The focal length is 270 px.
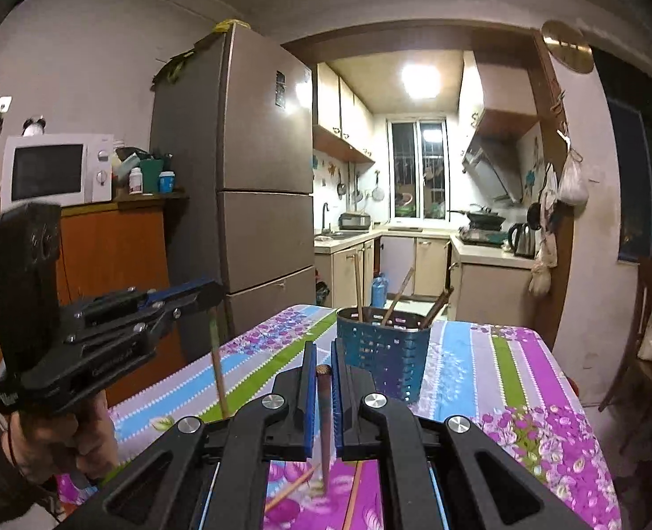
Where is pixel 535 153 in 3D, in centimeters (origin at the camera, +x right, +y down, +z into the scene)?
(135.1, -73.4, 127.5)

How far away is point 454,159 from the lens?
2961mm

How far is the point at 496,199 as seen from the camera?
213.8cm

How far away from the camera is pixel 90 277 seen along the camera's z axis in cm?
60.5

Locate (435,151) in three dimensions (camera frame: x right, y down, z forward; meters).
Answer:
(1.390, -1.454, 3.083)

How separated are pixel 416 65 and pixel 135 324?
2.562 meters

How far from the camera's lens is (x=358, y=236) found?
2.371m

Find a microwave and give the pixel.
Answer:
(51, 172)

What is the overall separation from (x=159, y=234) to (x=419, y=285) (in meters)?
2.688

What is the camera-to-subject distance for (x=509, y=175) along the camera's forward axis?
1.669 metres

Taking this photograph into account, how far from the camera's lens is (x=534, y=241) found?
1.301 m

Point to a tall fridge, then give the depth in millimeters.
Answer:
(255,186), 931 millimeters

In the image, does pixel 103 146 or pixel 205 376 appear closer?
pixel 205 376

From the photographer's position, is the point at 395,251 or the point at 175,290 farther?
the point at 395,251

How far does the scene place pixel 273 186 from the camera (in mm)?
1018

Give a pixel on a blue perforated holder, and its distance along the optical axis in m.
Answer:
(386,355), 0.380 m

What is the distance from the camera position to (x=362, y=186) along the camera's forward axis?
11.117 feet

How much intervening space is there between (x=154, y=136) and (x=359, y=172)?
2709mm

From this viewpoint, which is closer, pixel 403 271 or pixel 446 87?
pixel 446 87

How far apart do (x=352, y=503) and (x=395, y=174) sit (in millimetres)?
3548
